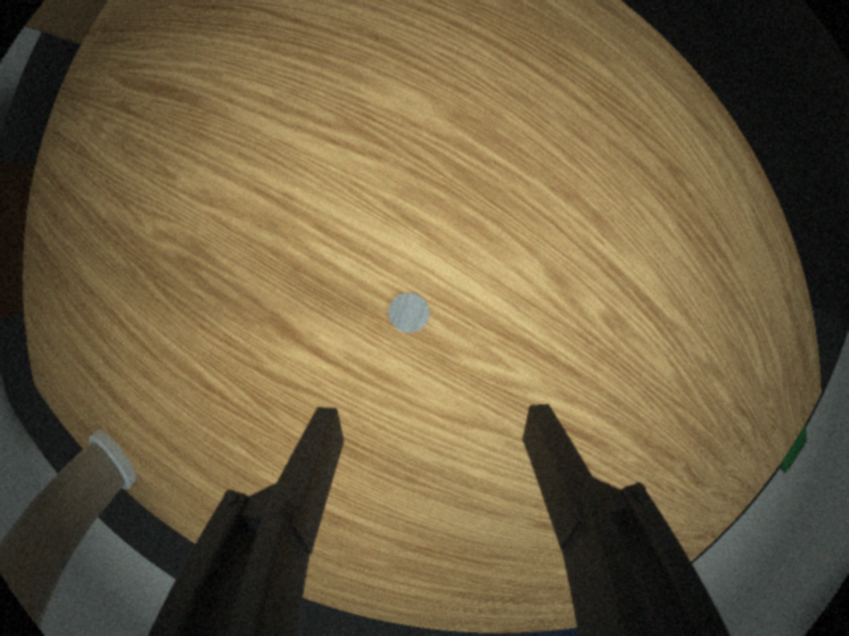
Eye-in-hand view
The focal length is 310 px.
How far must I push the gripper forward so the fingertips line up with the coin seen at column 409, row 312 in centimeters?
8.2 cm
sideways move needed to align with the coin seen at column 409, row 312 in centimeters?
left: 1.3 cm
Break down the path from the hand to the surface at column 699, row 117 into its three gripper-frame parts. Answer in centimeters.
right: 22.0 cm; up: 18.2 cm; forward: 9.9 cm
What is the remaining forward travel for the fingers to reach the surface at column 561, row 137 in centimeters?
9.3 cm
